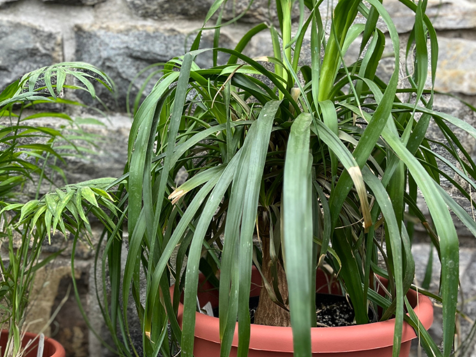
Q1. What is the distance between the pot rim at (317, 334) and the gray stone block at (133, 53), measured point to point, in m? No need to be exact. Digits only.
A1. 0.59

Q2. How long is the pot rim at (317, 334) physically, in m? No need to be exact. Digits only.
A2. 0.28

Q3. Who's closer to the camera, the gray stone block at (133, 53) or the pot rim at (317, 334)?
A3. pot rim

